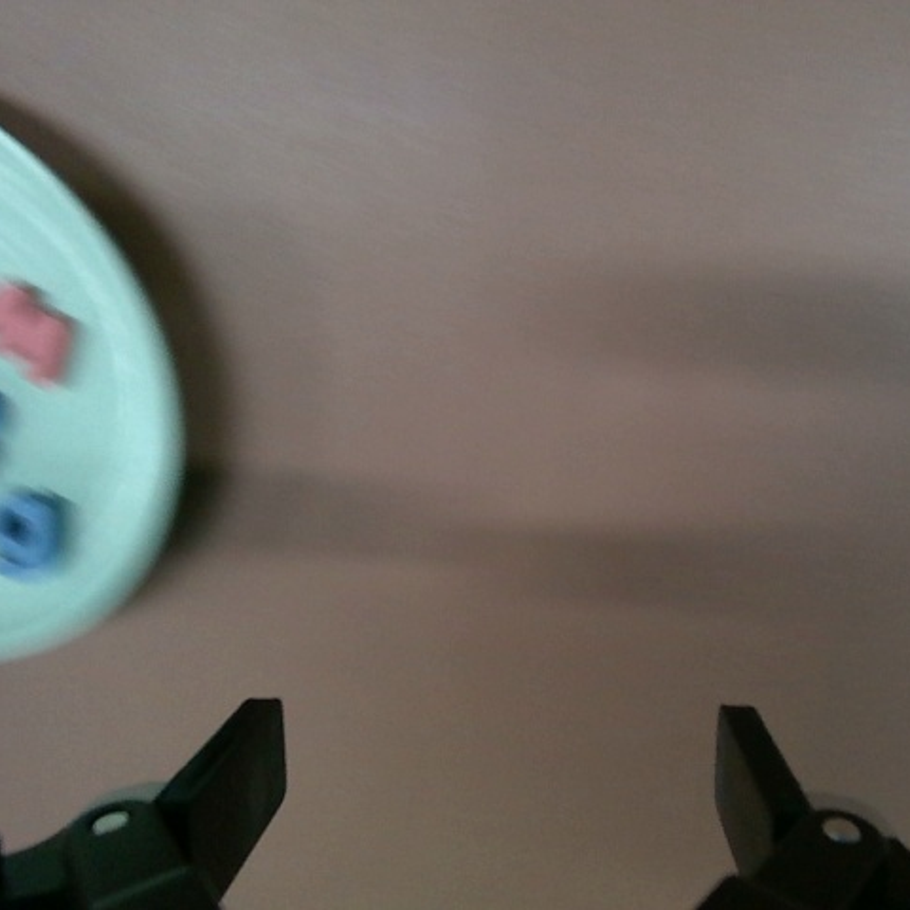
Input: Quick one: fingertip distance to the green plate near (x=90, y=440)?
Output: 186 millimetres
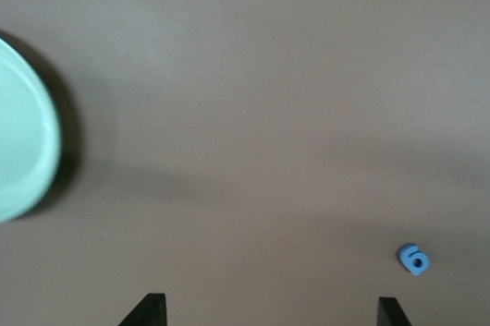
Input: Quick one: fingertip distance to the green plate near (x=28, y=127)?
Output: 336 millimetres
